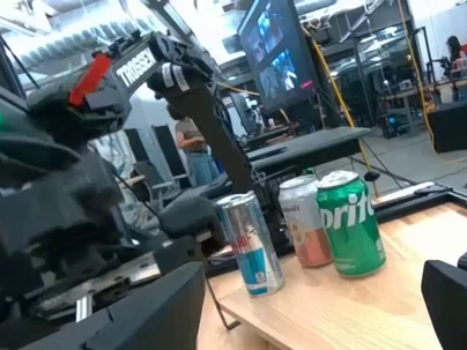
<question>To center the gripper on the green Sprite can at (343,200), go left or right?</question>
<answer>Right</answer>
<question>Please say distance from gripper finger tip until the red can at (299,190). In cm, please. No need to be exact.</question>
<answer>40 cm</answer>
<question>Is the green Sprite can at (343,200) beyond where the jaws end up after a 50 cm advance along their pointing direction? (Y/N)</question>
<answer>N</answer>
